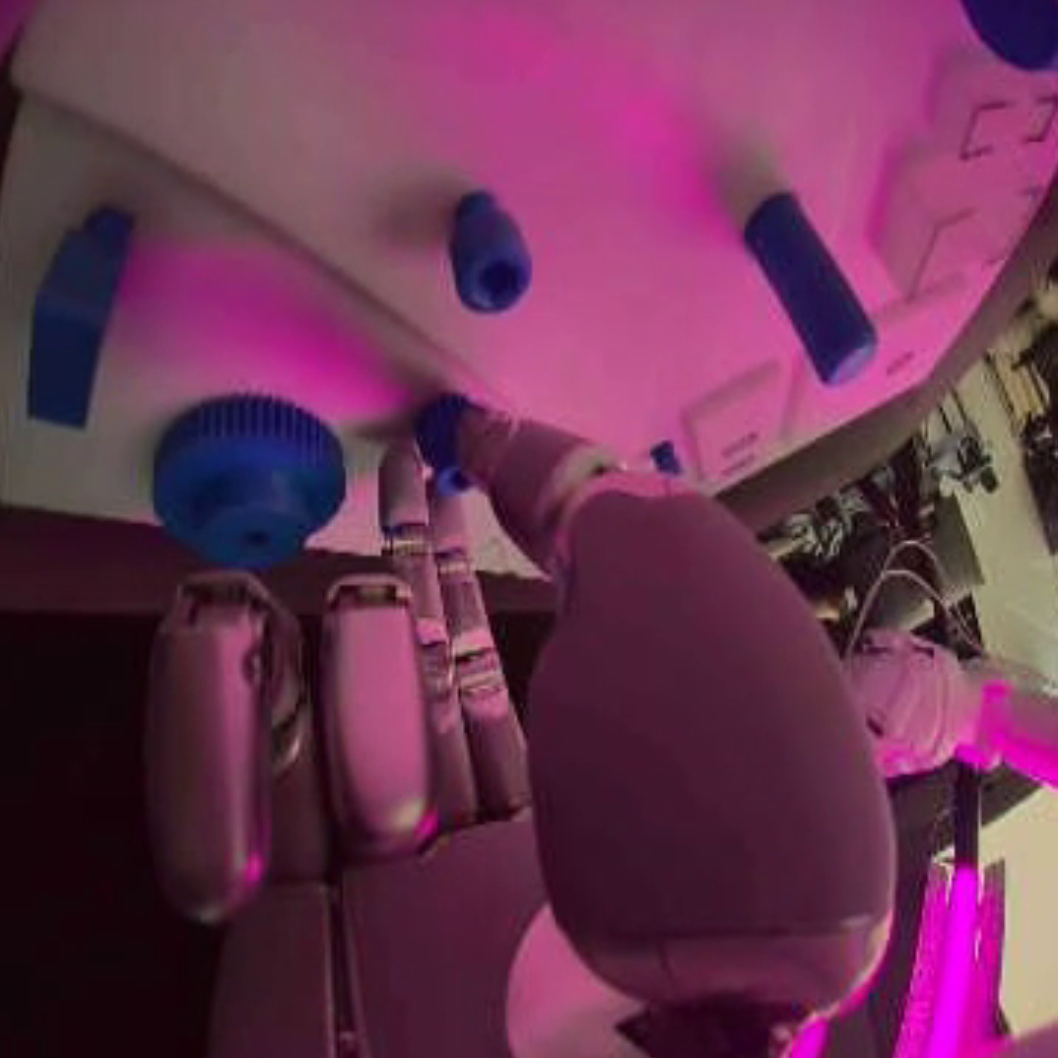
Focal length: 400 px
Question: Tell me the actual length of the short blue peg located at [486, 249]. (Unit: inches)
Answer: It comes to about 0.8in.

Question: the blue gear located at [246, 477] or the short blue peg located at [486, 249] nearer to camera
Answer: I'd say the short blue peg.

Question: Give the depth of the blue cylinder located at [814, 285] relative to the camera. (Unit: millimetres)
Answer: It's roughly 67mm from the lens.

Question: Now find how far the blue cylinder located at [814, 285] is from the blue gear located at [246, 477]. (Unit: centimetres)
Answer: It's about 14.6cm.

